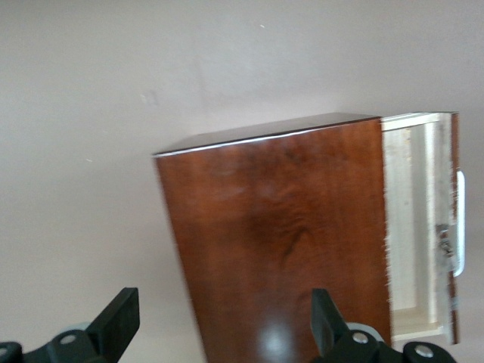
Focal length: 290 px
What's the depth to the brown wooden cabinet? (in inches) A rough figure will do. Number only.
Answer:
14
